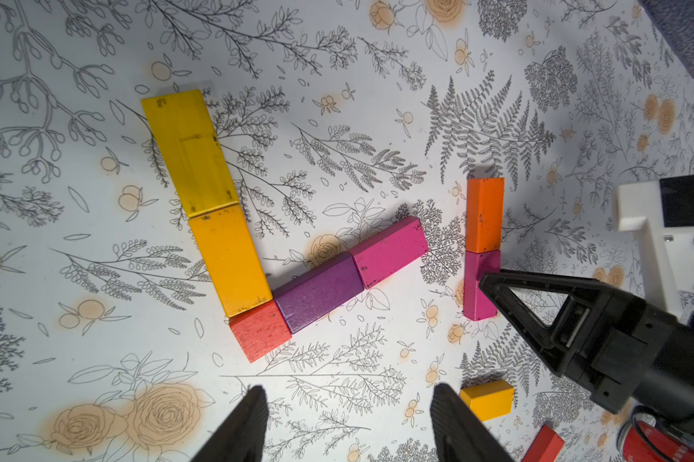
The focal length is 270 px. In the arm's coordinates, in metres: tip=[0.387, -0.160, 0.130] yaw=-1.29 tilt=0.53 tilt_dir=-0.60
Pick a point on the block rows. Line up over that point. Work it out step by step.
Block rows: at (314, 295)
Spot straight below the gripper: (286, 303)
Offset right in the image: about 0.020 m
Offset up in the image: about 0.003 m
Image right, in the arm's axes = (cos(yaw), sin(yaw)) = (cos(-1.29), sin(-1.29)) = (0.277, -0.961)
Image up, in the arm's axes = (-sin(yaw), cos(yaw)) = (0.961, 0.277)
Move = offset right * image right + offset up * image up = 0.020 * (0.277, -0.961) + 0.003 * (0.961, 0.277) = (0.008, -0.018) m
Target = tip + move = (0.387, -0.160) + (0.008, -0.018) = (0.395, -0.178) m
Length of the move = sqrt(0.008^2 + (-0.018)^2) = 0.01970 m
Lined up to begin with (within 0.02 m)? 0.01970 < 0.02, so yes
